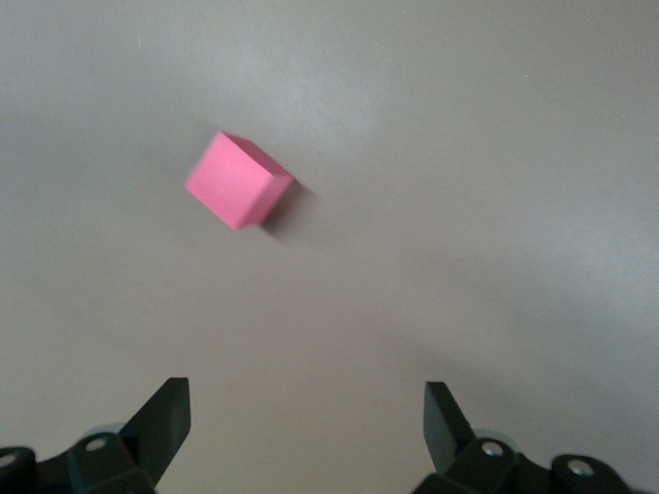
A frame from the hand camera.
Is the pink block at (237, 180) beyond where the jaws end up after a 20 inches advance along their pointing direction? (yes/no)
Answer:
no
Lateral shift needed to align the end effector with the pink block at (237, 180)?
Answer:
0.070 metres to the left
